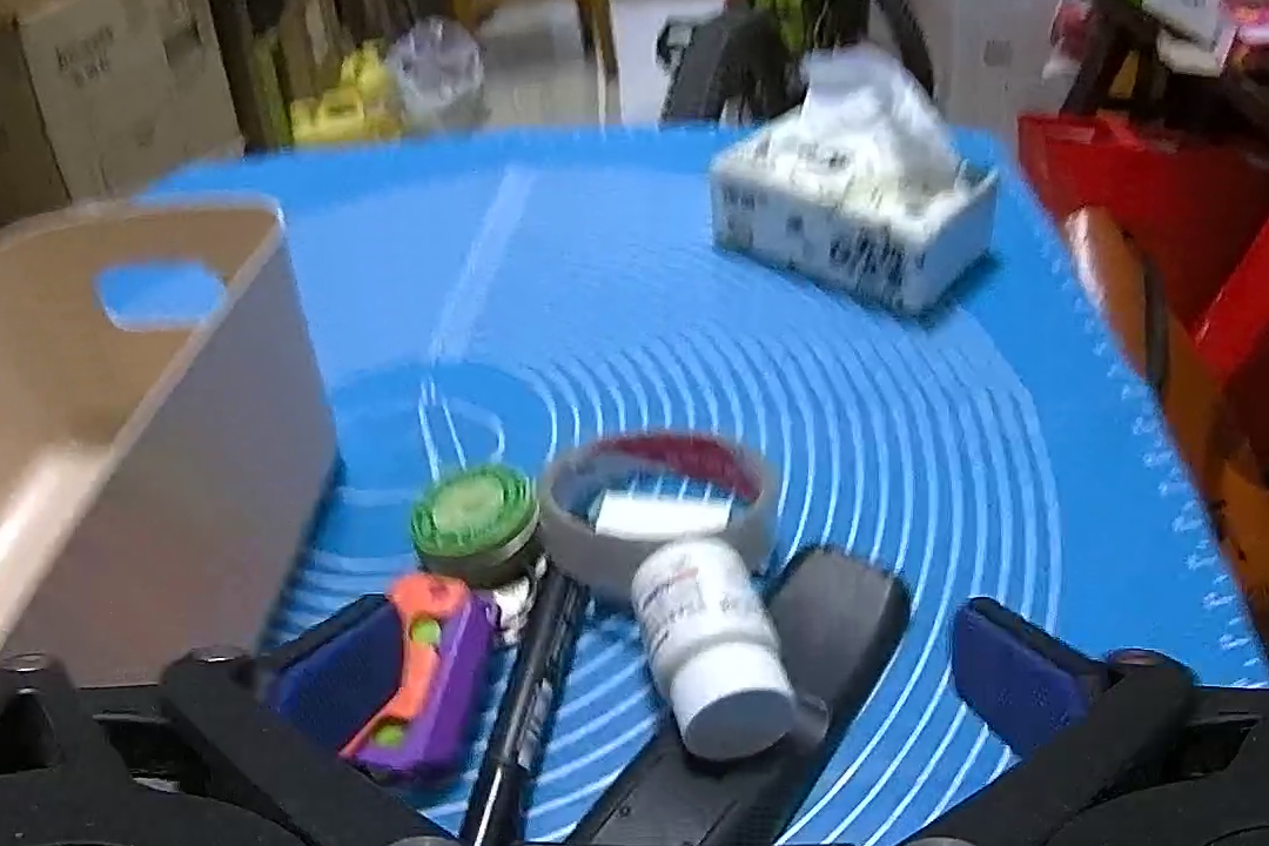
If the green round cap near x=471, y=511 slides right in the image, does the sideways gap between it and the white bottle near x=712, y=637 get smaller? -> yes
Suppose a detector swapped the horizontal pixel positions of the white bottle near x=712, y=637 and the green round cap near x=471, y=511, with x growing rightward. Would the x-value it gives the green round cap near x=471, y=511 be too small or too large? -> too large
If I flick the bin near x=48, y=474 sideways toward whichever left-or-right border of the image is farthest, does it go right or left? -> right
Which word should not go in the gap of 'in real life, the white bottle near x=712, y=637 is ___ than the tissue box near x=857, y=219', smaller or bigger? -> bigger
